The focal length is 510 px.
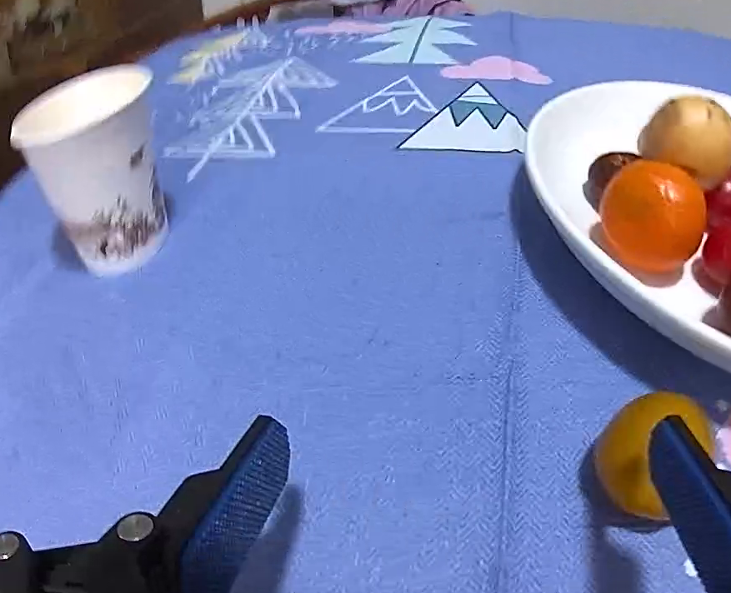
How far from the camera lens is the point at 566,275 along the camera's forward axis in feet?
0.688

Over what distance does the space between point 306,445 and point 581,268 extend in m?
0.138

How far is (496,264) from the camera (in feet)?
0.719

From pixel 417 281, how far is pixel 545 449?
9.1 centimetres

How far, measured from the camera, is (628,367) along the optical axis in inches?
6.80

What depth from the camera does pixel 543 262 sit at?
0.216 m

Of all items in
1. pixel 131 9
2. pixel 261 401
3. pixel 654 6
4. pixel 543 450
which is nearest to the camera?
pixel 543 450

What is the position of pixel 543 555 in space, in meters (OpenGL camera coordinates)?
(0.049, -0.077, -0.130)

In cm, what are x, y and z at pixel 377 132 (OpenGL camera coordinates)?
(0.5, 10.4, -31.4)

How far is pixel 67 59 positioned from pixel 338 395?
103.7 centimetres

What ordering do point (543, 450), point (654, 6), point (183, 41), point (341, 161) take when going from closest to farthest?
point (543, 450), point (341, 161), point (183, 41), point (654, 6)

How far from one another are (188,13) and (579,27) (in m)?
1.090

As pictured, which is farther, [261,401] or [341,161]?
[341,161]

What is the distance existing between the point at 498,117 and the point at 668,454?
10.90 inches

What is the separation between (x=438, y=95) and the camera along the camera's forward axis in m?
0.348

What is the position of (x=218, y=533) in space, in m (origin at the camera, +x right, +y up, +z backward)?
(-0.028, -0.041, -0.082)

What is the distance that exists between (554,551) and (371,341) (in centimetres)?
10.2

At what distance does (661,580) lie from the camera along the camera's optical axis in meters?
0.117

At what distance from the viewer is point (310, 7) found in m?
1.025

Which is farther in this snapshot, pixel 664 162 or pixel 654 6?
pixel 654 6

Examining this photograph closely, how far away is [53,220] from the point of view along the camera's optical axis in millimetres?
275

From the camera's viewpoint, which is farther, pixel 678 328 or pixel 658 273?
pixel 658 273

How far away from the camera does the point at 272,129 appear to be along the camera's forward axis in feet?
1.092
